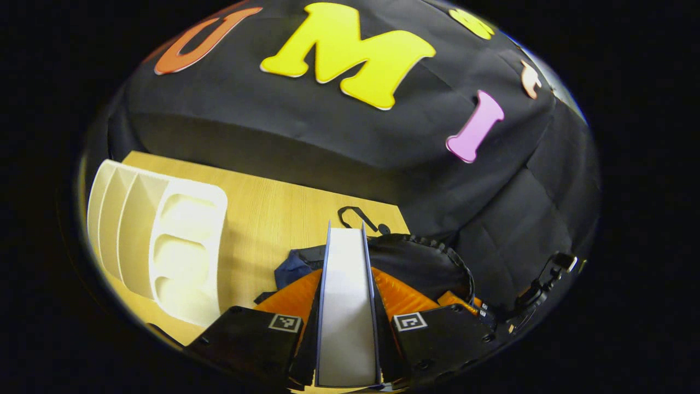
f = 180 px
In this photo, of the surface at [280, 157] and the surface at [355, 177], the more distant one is the surface at [355, 177].
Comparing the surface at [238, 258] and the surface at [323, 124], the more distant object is the surface at [323, 124].
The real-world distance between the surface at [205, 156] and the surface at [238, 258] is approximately 34.1 centimetres.
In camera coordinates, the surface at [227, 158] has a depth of 39.2 centimetres.
